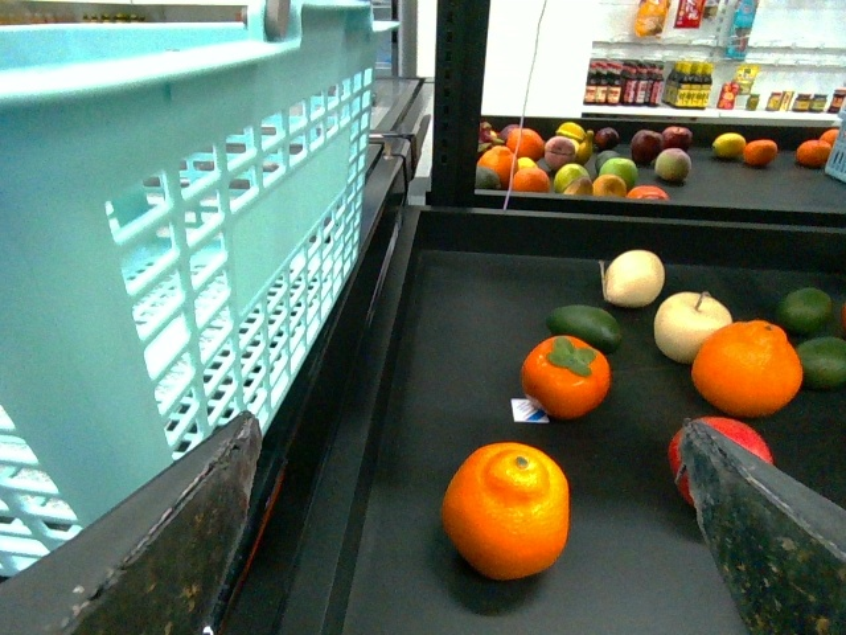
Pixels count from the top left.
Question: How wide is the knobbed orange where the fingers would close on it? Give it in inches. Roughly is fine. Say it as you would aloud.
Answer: Four inches

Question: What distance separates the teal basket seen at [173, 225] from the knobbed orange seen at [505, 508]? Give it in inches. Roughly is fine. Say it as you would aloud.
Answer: Eleven inches

